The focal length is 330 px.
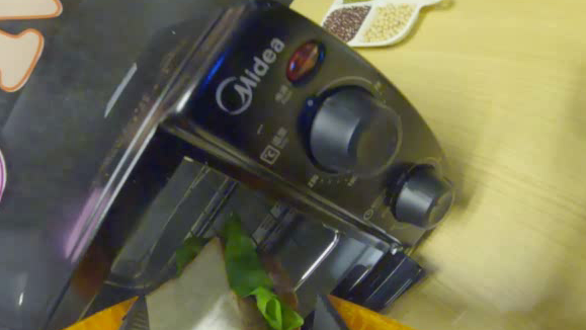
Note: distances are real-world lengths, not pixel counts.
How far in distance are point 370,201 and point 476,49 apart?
0.219 metres

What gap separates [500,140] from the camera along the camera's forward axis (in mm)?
206

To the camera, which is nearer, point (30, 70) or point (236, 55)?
point (236, 55)

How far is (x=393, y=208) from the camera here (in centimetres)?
16.0

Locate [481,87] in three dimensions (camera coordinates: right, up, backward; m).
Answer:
(0.159, 0.072, -0.237)

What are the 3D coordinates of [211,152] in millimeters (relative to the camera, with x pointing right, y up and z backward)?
(-27, 5, -106)

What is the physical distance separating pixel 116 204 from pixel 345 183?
0.295 ft

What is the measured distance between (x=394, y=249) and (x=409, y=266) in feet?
0.053

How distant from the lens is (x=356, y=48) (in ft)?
1.232

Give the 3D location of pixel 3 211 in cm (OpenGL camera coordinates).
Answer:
(-56.7, -10.6, -46.7)

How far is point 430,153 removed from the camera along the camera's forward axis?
0.163 metres

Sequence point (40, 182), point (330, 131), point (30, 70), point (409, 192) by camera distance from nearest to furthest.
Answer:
point (330, 131) → point (409, 192) → point (30, 70) → point (40, 182)

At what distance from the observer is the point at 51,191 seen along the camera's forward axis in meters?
0.517

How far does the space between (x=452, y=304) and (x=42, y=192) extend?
26.53 inches

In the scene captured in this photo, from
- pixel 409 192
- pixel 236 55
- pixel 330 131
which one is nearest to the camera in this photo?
pixel 236 55

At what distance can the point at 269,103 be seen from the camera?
0.354 ft

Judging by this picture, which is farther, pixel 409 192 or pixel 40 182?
pixel 40 182

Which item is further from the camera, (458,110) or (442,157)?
(458,110)

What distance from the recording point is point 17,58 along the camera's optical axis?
1.276 feet

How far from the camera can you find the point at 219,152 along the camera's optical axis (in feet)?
0.349

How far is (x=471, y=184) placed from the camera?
207 millimetres

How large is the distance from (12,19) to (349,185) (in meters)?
0.601
